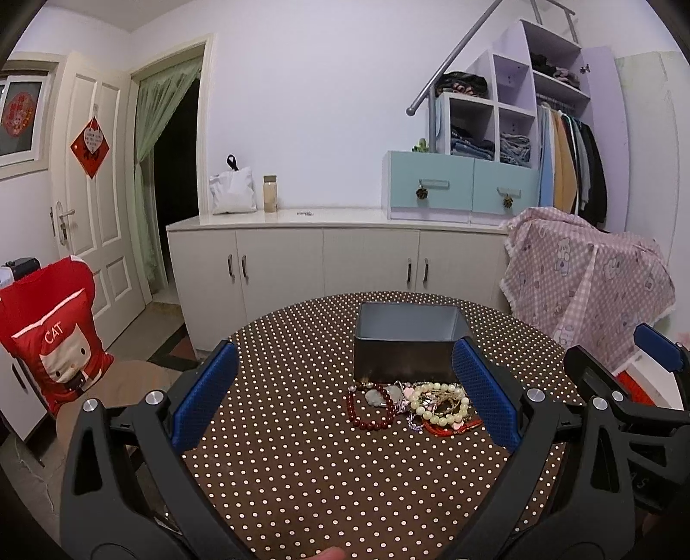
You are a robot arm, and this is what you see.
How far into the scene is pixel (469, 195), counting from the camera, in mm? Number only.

1020

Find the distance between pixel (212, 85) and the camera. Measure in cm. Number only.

121.1

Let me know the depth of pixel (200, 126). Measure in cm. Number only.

128.7

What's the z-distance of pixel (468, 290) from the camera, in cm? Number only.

104.3

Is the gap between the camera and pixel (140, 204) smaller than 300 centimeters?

yes

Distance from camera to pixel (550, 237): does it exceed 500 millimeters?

yes

